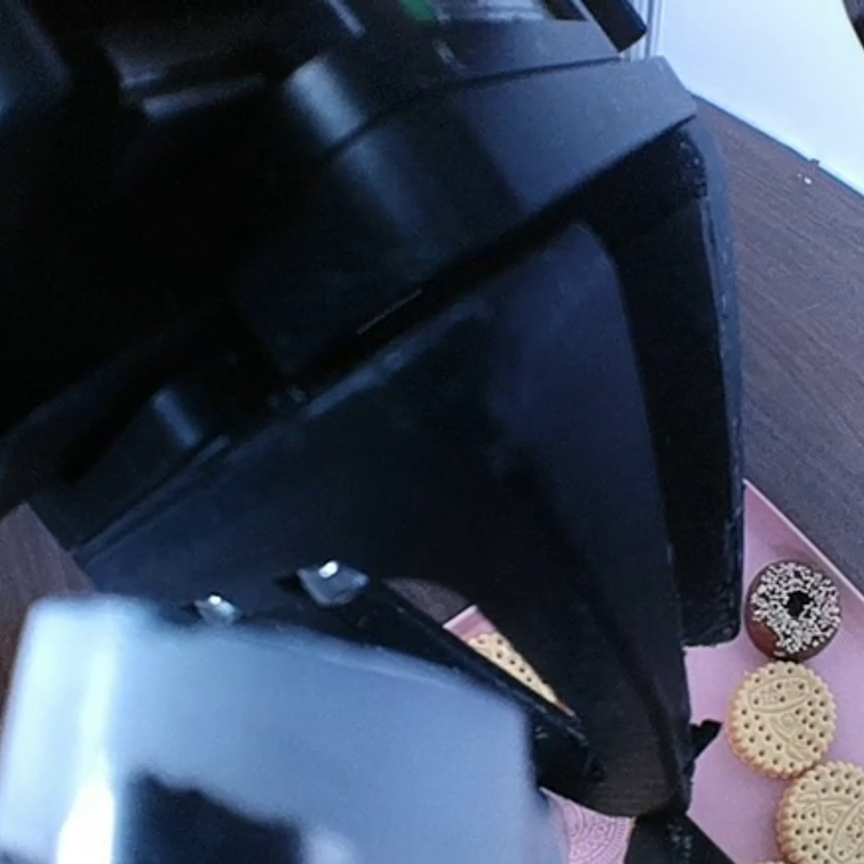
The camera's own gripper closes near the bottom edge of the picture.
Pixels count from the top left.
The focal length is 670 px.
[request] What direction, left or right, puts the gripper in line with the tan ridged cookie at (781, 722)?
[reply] right
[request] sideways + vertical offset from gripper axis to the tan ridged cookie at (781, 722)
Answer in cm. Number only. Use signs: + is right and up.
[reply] [13, -10]
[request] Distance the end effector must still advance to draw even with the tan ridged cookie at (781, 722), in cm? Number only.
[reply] 11
